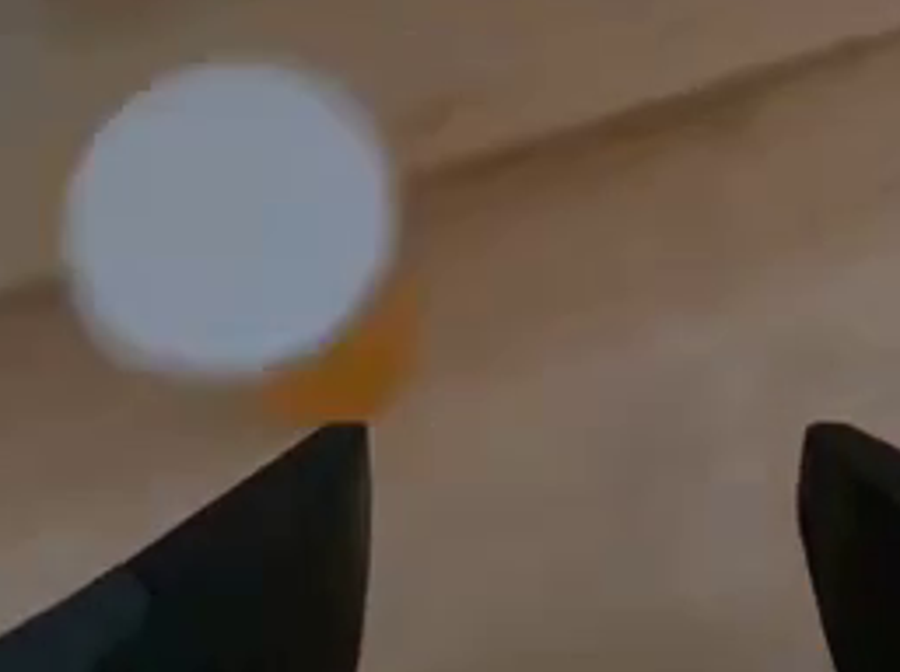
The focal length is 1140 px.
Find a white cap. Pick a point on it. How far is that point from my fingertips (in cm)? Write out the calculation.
Where the fingertips would meet: pixel (599, 480), depth ~ 11.0 cm
White cap: pixel (232, 222), depth ~ 15.4 cm
Ahead = object depth - fingertip depth = 15.4 - 11.0 = 4.4 cm
Right of the fingertips ~ -4.6 cm
Down from the fingertips ~ -2.7 cm
Straight-line distance = sqrt(ahead**2 + right**2 + down**2) = sqrt(4.4**2 + (-4.6)**2 + (-2.7)**2) = 6.9 cm
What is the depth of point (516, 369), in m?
0.217
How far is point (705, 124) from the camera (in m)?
0.231
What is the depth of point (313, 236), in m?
0.154
